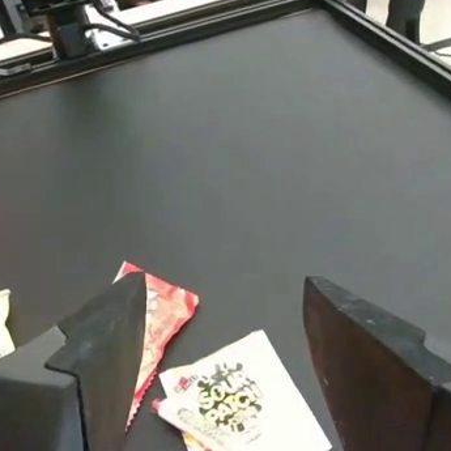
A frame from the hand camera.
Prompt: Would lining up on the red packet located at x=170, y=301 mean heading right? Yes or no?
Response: no

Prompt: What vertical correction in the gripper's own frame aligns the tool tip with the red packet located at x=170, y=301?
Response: In gripper coordinates, the vertical correction needed to align with the red packet located at x=170, y=301 is 11.2 cm down.

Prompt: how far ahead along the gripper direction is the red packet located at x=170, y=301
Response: The axial distance from the jaws to the red packet located at x=170, y=301 is 17.5 cm.

